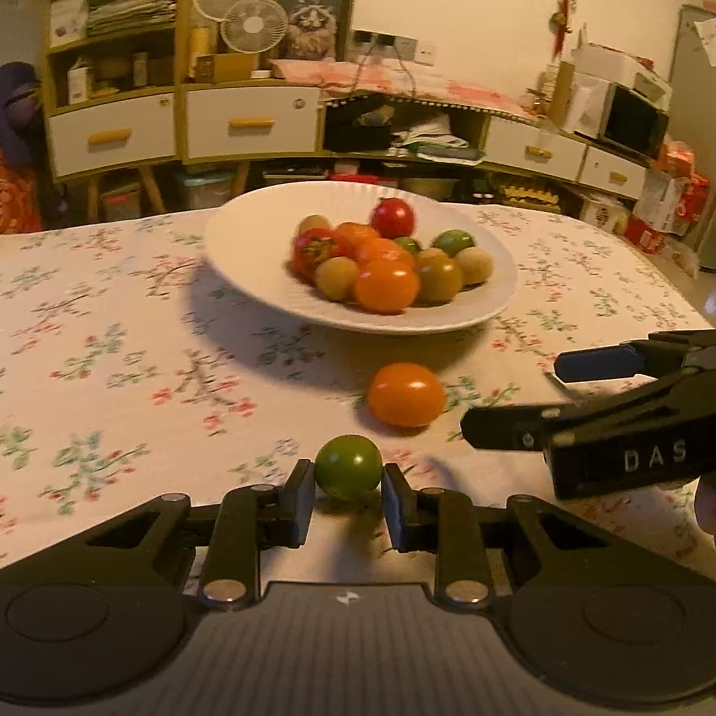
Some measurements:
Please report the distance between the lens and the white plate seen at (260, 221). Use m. It's 0.284 metres away.
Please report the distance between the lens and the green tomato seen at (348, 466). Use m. It's 0.145 metres away.
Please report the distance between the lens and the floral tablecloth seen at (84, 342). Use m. It's 0.218 metres away.
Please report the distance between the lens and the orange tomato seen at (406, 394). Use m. It's 0.189 metres away.
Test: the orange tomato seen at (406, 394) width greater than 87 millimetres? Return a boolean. false
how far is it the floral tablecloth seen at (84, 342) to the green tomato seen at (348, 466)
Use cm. Best guess: 18.8 centimetres.
